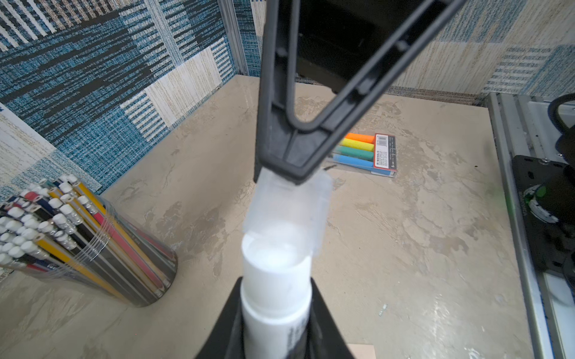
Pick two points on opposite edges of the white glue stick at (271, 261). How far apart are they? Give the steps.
True span ≈ 2.1 cm
Edge pixels: (243, 257), (311, 269)
Apparent span = √((311 - 243)² + (269 - 257)²) = 69 px
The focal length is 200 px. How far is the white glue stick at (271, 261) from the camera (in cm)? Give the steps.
Depth = focal length · true span / apparent span = 200 · 2.1 / 69 = 6.1 cm
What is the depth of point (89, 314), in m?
0.294
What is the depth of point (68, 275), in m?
0.195
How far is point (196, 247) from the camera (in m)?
0.335
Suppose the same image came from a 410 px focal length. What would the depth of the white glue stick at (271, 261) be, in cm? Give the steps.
Depth = focal length · true span / apparent span = 410 · 2.1 / 69 = 12.5 cm
